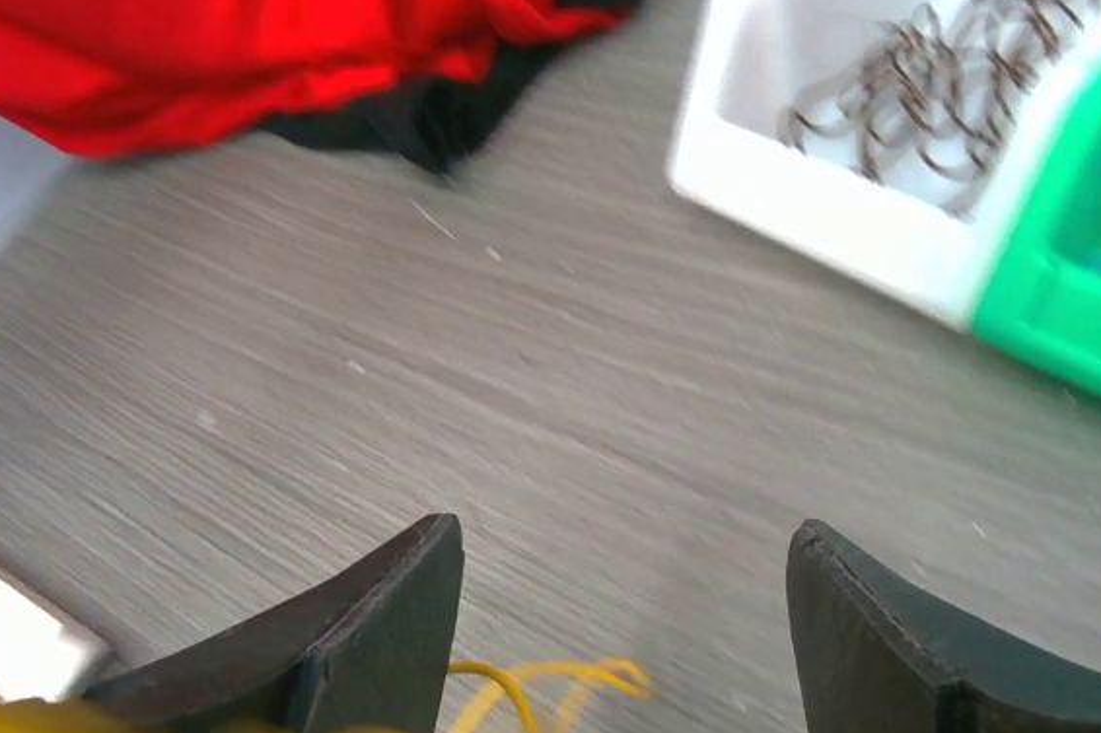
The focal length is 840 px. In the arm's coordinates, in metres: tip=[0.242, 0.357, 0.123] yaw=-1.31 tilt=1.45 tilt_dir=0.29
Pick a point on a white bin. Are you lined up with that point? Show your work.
White bin: pixel (798, 12)
Spot straight below the gripper: (727, 702)
Gap right in the image: about 0.051 m
Gap up in the image: about 0.220 m
Image right, in the arm's axes = (cos(yaw), sin(yaw)) = (cos(-1.31), sin(-1.31)) = (0.258, -0.966)
Image up, in the arm's axes = (-sin(yaw), cos(yaw)) = (0.966, 0.258)
Move = gap right * image right + gap up * image up = 0.051 * (0.258, -0.966) + 0.220 * (0.966, 0.258) = (0.226, 0.007) m
Target = tip + move = (0.242, 0.357) + (0.226, 0.007) = (0.468, 0.364) m
Distance to move = sqrt(0.226^2 + 0.007^2) = 0.226 m
Lined up (within 0.02 m)? 0.226 >= 0.02, so no
